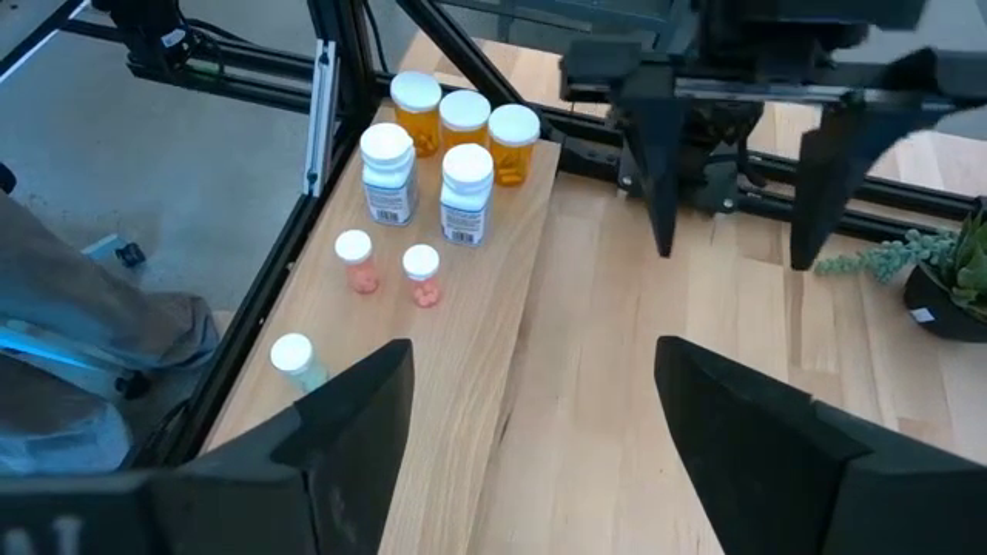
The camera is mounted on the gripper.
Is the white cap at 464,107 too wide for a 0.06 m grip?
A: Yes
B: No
B

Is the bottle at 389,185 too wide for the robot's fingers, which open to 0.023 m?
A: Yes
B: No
A

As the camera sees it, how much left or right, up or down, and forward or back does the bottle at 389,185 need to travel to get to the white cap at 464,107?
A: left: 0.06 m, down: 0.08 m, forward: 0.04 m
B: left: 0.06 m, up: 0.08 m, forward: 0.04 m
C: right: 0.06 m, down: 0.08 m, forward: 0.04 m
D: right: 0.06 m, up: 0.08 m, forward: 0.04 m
D

